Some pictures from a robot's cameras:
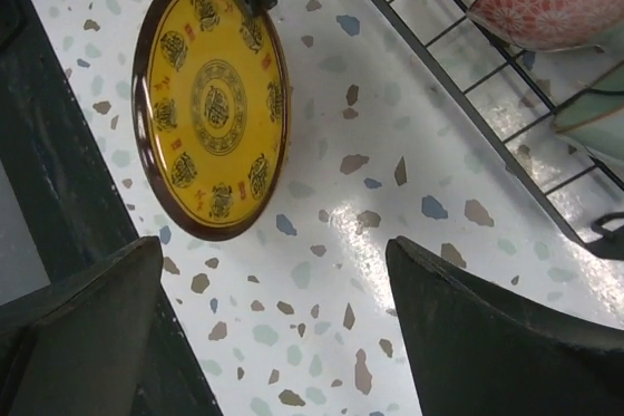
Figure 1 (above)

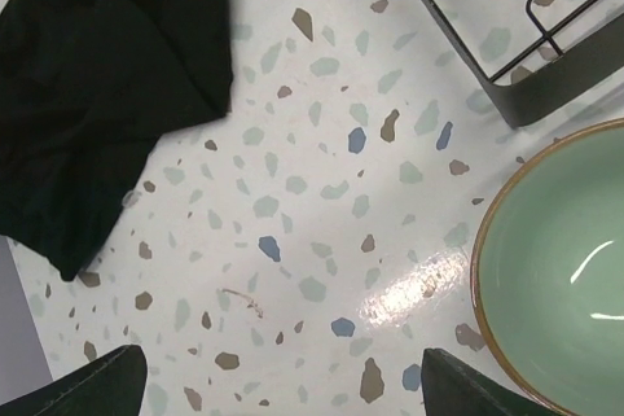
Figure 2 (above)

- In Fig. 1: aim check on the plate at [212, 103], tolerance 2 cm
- no
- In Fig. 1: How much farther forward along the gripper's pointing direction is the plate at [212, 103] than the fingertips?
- 12.5 cm
